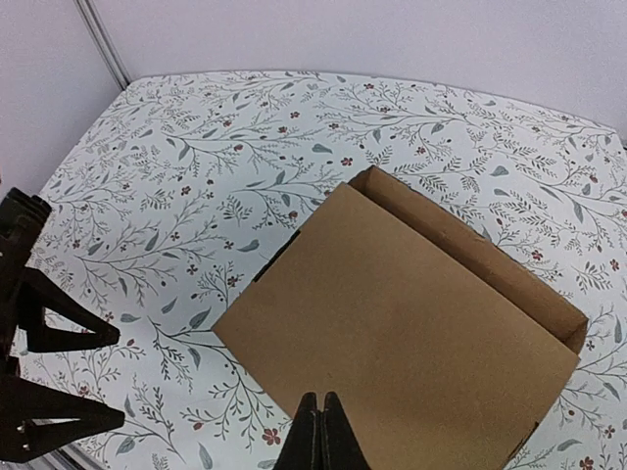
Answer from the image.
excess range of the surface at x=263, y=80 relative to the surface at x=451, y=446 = 41 centimetres.
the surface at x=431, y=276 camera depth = 25 centimetres.
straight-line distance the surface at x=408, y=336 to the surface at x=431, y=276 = 5 centimetres.
